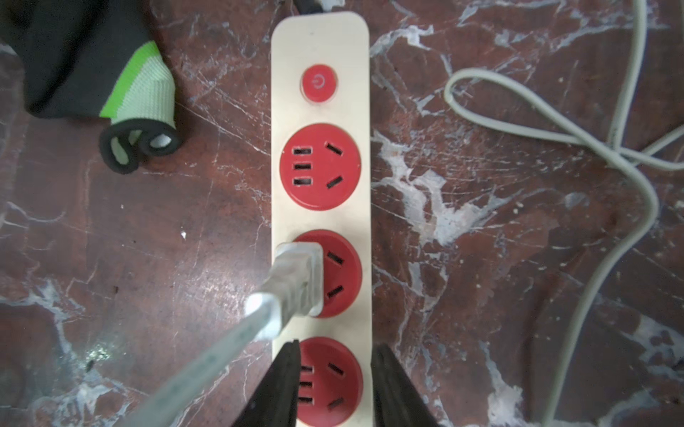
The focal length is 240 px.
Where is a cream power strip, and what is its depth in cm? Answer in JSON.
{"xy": [320, 44], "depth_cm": 11.0}
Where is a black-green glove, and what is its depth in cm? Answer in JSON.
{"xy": [111, 73], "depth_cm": 13.9}
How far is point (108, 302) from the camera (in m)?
0.151
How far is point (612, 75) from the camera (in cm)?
12.4
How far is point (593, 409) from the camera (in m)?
0.123
